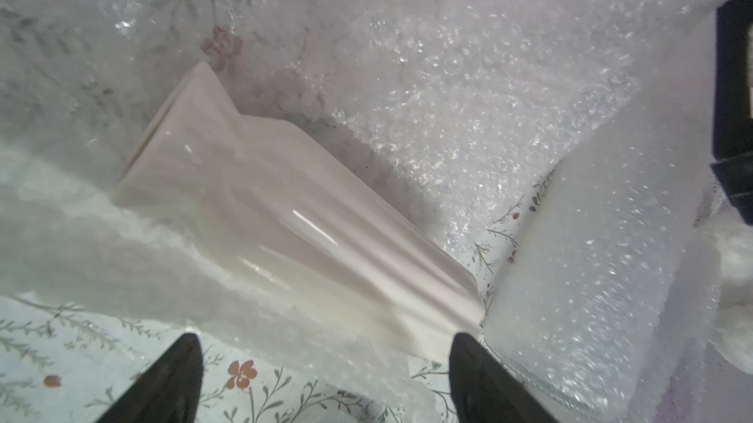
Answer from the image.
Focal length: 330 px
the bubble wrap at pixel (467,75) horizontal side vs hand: right
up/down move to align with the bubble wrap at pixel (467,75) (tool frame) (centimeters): up by 4.3
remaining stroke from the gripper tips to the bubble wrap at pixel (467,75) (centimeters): 13.6
